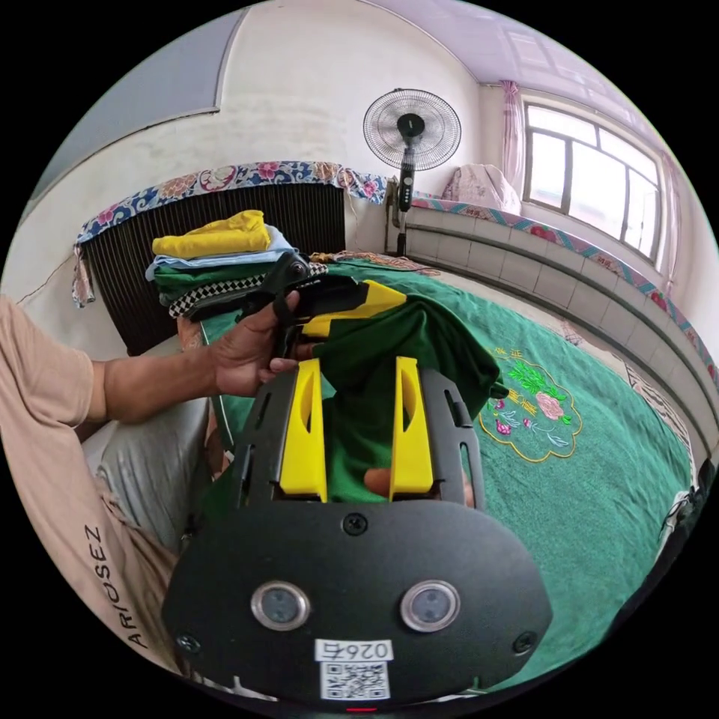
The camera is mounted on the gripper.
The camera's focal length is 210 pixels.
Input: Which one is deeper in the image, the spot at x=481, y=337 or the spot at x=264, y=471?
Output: The spot at x=481, y=337.
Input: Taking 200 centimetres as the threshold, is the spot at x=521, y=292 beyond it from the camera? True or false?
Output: False.
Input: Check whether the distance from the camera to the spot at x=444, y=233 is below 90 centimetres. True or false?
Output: False.
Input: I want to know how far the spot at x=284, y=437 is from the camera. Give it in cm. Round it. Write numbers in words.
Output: Seven centimetres.
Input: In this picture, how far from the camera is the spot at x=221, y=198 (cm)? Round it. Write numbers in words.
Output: Eighty-four centimetres.
